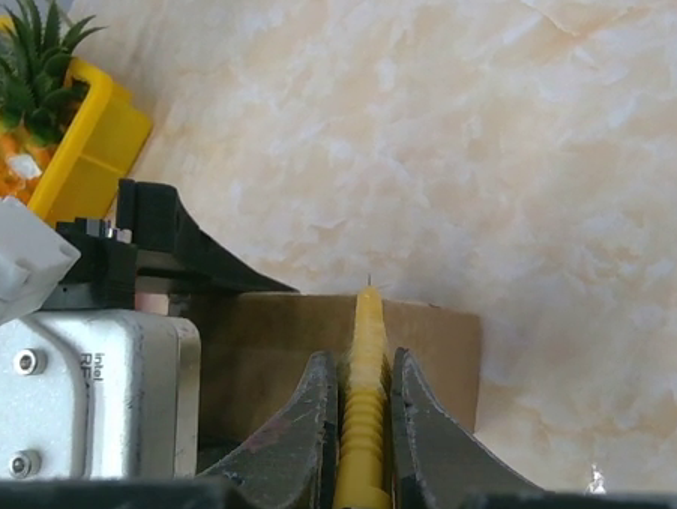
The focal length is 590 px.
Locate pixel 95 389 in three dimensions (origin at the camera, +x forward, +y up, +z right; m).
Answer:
(0.120, -0.027, -0.048)

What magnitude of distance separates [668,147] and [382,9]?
216 millimetres

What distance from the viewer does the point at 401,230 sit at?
34.1 centimetres

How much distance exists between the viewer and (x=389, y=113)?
1.219 ft

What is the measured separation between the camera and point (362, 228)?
1.175 ft

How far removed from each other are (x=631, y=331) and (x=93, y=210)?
425mm

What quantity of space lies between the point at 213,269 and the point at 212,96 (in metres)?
0.288

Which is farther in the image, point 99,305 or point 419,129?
point 419,129

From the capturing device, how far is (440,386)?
0.246 metres

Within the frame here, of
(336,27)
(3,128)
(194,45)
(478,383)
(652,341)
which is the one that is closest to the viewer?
(652,341)

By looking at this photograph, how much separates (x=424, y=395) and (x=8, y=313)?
0.253 feet

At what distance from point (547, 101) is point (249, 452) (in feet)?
0.916

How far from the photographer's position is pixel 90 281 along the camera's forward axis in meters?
0.127

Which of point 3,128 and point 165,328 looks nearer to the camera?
point 165,328

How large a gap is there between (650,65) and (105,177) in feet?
1.338

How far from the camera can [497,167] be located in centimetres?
31.7

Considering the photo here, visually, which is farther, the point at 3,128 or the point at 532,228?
the point at 3,128

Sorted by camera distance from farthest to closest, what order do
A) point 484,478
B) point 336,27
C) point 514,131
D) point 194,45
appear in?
point 194,45
point 336,27
point 514,131
point 484,478

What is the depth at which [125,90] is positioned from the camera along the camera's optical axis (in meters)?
0.522

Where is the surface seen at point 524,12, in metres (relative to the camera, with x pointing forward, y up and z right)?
(0.335, 0.138, 0.107)

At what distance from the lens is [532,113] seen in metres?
0.314

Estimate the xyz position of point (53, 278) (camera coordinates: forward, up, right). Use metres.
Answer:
(0.116, -0.005, -0.054)

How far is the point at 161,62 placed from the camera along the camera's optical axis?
0.538 metres
